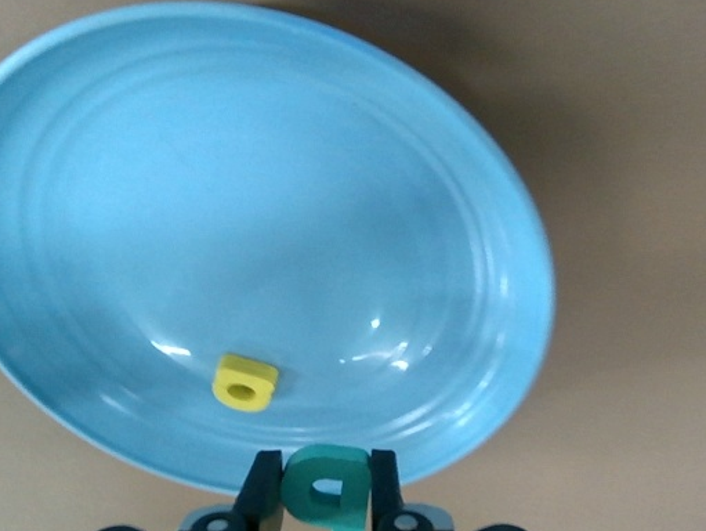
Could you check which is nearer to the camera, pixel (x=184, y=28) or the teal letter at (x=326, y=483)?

Pixel (x=184, y=28).

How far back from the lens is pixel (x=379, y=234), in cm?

~17.8 centimeters.

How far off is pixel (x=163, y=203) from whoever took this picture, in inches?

~7.0 inches.

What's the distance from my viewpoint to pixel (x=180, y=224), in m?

~0.182 meters.

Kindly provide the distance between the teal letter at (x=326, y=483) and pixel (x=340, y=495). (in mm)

~7 millimeters.

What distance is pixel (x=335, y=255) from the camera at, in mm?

~185 millimeters.

